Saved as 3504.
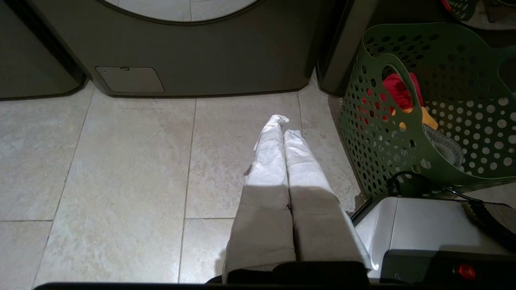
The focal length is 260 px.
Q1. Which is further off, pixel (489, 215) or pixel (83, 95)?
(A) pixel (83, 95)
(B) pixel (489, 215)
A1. (A)

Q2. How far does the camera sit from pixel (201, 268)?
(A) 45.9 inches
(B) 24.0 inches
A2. (B)

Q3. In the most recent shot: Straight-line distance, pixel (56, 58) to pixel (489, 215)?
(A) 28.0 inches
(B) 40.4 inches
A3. (B)

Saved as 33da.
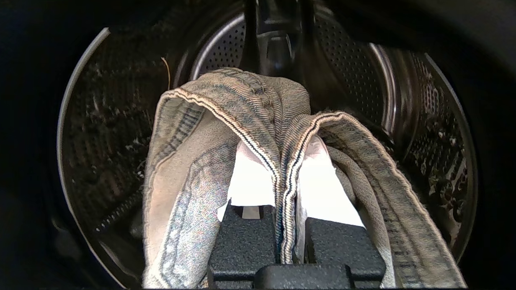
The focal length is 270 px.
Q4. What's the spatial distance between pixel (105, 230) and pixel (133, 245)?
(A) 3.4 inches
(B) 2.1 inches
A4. (B)

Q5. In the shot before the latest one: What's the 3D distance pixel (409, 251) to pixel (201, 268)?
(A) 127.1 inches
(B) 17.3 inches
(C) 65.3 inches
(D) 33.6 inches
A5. (B)

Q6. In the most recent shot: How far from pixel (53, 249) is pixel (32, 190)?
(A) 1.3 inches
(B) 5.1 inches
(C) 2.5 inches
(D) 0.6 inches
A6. (C)

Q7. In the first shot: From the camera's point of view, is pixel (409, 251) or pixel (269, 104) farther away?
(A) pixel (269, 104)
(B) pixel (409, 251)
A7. (A)

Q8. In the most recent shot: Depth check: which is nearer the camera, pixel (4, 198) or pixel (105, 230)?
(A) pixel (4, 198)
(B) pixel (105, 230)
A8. (A)

